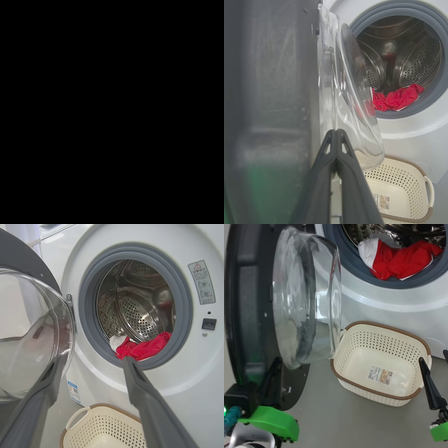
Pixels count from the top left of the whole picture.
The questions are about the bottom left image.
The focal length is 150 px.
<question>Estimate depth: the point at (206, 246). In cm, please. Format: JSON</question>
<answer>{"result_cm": 30.1}</answer>
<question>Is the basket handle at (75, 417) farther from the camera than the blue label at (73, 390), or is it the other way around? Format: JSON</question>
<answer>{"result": "blue label"}</answer>
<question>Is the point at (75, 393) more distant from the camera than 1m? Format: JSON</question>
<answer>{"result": false}</answer>
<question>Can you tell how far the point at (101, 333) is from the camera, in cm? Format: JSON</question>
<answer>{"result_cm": 59.6}</answer>
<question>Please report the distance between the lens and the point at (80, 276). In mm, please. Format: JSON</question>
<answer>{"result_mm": 485}</answer>
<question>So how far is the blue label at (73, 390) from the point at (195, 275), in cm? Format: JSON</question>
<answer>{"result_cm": 63.7}</answer>
